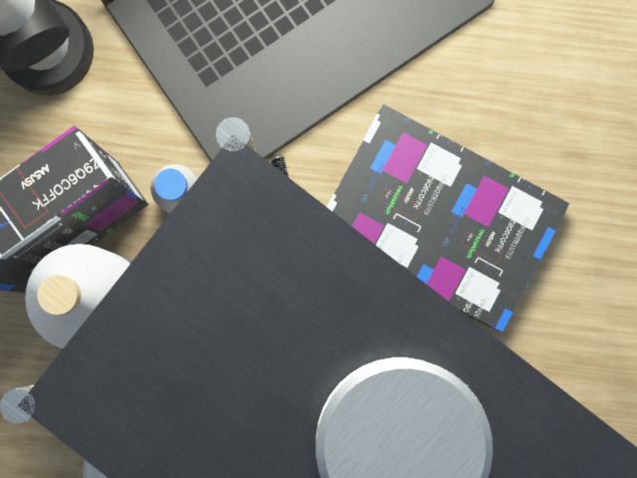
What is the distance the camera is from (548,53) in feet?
3.94

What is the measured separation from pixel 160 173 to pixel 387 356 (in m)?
0.55

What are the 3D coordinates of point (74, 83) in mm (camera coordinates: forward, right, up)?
(1181, -252, 161)

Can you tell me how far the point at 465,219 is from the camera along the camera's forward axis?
45.42 inches

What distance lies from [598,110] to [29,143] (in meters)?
0.59

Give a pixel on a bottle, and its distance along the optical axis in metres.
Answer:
[171,185], 1.086 metres

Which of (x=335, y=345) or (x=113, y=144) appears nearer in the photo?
(x=335, y=345)

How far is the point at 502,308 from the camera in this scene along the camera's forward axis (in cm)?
114.7

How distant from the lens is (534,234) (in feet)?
3.78

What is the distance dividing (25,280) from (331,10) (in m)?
0.41

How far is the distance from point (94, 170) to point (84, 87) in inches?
9.96

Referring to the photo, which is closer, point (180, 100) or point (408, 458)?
point (408, 458)

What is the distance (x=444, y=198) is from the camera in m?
1.16

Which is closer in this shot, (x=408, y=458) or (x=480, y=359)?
(x=408, y=458)

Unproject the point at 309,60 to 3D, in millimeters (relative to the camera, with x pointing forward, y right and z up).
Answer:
(1187, -10, 185)

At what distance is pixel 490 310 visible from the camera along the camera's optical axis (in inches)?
45.14

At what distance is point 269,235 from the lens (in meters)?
0.59

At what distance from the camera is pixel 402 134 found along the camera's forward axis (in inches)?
45.68
